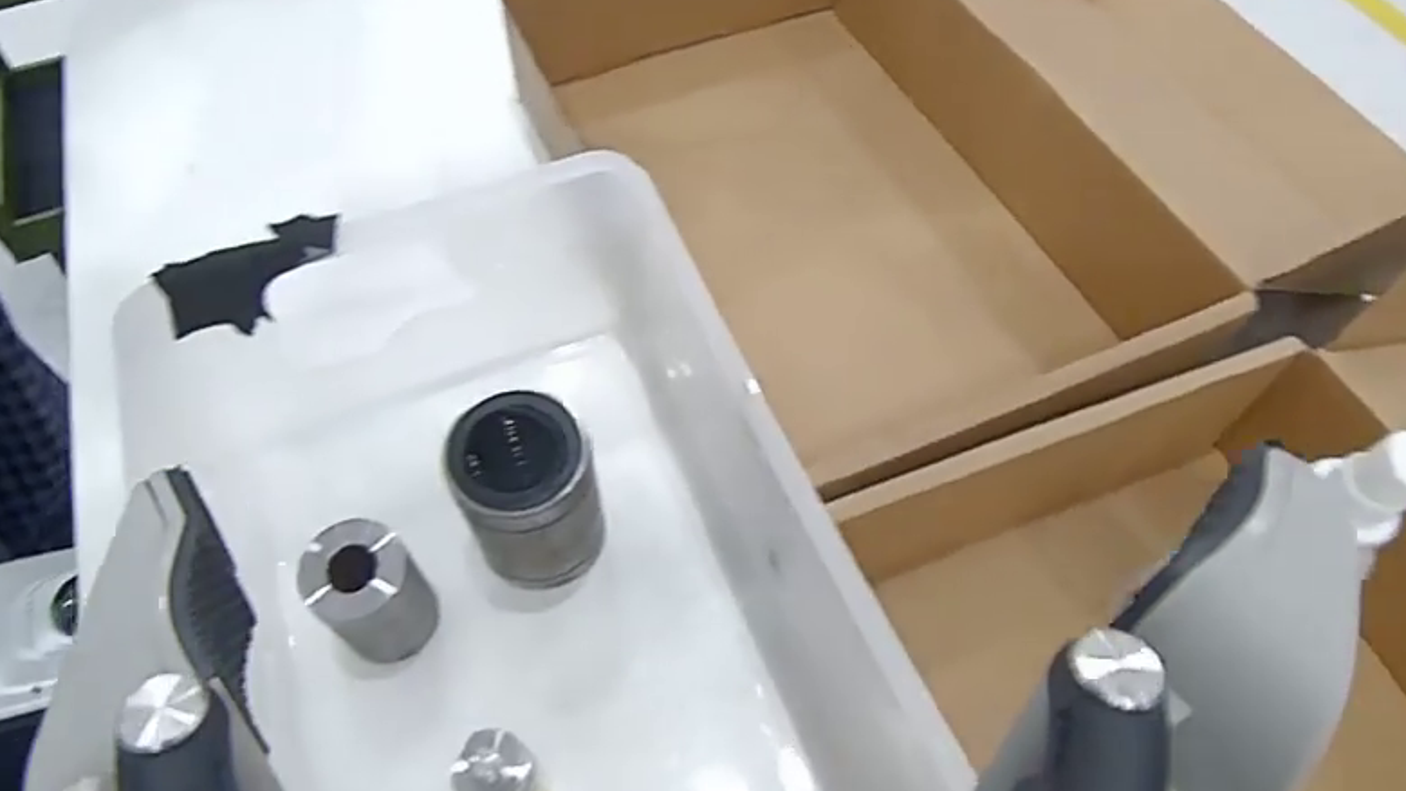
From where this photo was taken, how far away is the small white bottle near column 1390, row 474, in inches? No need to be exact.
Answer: The small white bottle near column 1390, row 474 is at a depth of 8 in.
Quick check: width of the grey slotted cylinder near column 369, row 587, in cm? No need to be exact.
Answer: Width-wise, the grey slotted cylinder near column 369, row 587 comes in at 4 cm.
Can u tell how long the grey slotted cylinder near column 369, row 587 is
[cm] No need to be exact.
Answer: At its longest, the grey slotted cylinder near column 369, row 587 measures roughly 6 cm.
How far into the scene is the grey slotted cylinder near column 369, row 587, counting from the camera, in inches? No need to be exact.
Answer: The grey slotted cylinder near column 369, row 587 lies at roughly 12 in from the camera.
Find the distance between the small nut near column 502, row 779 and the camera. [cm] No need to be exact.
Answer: The z-distance from the camera to the small nut near column 502, row 779 is 27 cm.
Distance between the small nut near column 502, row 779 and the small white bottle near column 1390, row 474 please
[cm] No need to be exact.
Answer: As the crow flies, the small nut near column 502, row 779 to the small white bottle near column 1390, row 474 is 26 cm.
